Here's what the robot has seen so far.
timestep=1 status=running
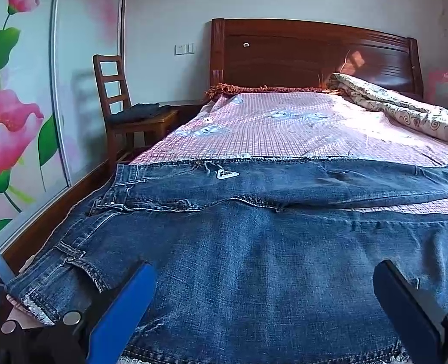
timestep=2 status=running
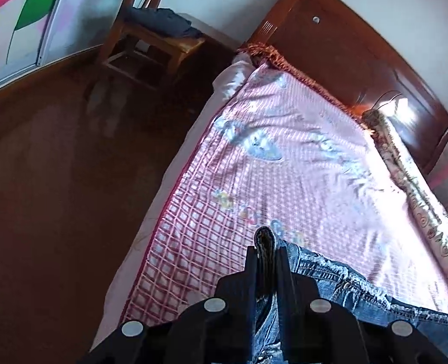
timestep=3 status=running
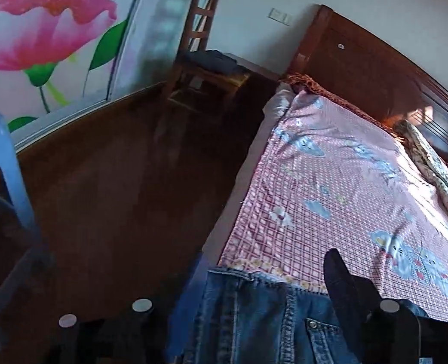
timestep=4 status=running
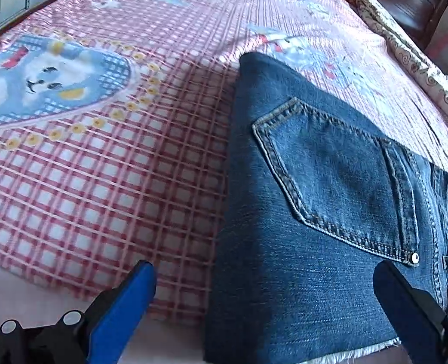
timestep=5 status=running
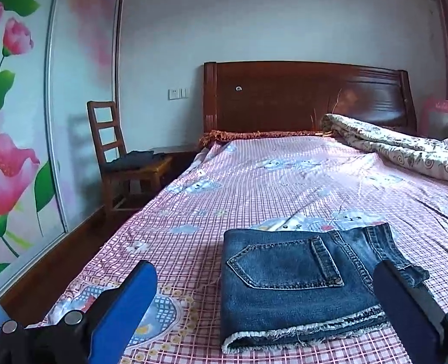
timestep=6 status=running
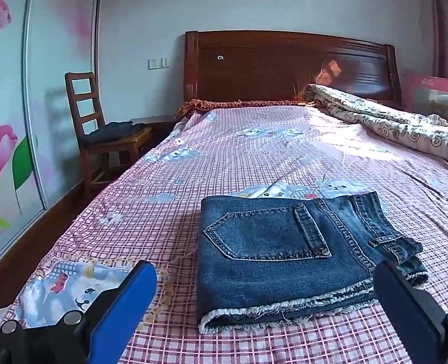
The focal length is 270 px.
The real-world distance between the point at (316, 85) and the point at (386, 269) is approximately 1.63 meters.
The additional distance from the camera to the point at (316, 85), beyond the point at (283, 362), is 1.33 meters.
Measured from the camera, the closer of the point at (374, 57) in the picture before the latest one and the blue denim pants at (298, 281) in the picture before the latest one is the blue denim pants at (298, 281) in the picture before the latest one.
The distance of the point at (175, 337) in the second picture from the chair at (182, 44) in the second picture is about 1.07 meters.
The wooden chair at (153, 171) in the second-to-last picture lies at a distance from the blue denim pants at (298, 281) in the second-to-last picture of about 1.20 meters.
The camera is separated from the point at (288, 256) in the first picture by 0.25 meters.
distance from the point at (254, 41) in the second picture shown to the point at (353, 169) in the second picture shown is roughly 1.02 meters
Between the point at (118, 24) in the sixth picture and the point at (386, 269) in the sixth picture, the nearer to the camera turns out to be the point at (386, 269) in the sixth picture.
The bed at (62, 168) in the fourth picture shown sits 0.13 meters from the camera.
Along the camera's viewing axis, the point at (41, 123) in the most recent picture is 1.24 meters out.
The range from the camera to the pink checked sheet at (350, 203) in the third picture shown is 0.54 meters.
